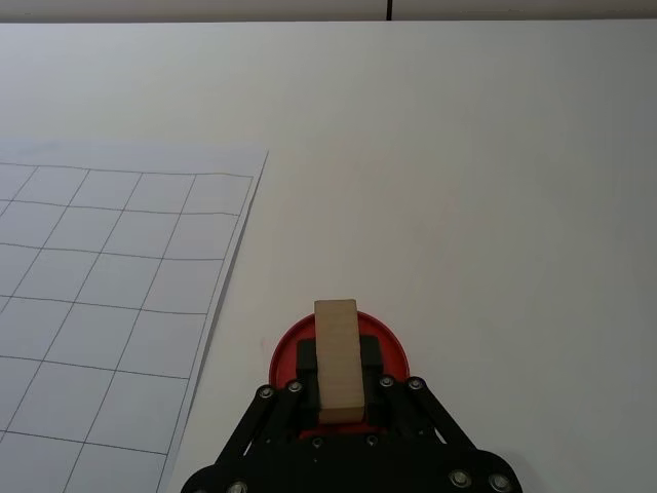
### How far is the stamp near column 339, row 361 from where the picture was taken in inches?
6.3 in

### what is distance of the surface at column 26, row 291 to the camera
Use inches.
8.9 in

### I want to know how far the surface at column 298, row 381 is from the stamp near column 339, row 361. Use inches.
0.7 in

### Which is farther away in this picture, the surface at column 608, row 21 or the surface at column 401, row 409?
the surface at column 608, row 21

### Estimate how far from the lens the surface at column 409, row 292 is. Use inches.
8.4 in

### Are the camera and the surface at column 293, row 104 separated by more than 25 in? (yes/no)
no

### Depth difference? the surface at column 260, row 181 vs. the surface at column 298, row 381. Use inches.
4.1 in

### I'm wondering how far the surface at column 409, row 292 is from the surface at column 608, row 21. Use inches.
11.4 in

